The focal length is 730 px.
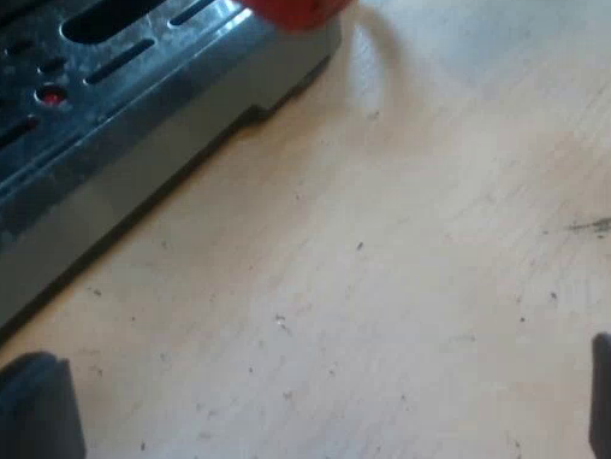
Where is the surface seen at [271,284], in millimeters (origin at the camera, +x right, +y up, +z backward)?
(-13, -22, -284)

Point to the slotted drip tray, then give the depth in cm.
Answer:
(76,76), 26.1 cm

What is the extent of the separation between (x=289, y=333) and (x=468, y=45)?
0.733 feet

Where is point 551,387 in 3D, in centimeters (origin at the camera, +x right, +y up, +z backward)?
(9.2, -5.9, -27.3)

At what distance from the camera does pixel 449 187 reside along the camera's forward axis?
13.19 inches

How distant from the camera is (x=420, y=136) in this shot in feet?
1.16

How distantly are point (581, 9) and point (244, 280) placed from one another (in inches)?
12.05

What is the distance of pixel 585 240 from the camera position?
326 mm

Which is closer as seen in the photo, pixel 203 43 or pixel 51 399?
pixel 51 399

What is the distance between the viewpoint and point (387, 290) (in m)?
0.29

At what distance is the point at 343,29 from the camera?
0.40m

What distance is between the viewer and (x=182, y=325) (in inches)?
10.45

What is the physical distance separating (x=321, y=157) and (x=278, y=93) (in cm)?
3.7

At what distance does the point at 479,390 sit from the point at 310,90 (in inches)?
6.75

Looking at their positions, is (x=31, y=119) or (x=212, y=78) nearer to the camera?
(x=31, y=119)

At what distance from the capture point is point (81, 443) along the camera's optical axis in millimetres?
124

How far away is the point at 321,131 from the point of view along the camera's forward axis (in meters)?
0.35

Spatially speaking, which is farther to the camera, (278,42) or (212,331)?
(278,42)
